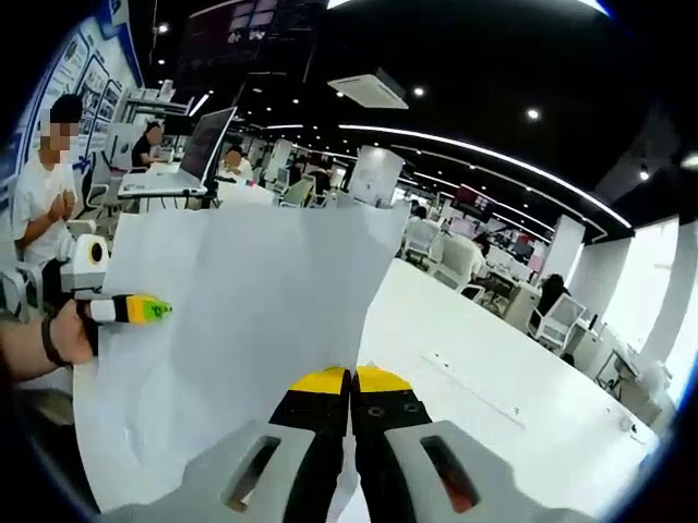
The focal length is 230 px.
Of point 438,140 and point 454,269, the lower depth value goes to point 454,269.
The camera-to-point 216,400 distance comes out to 179 mm.
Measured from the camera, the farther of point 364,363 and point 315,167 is point 315,167.
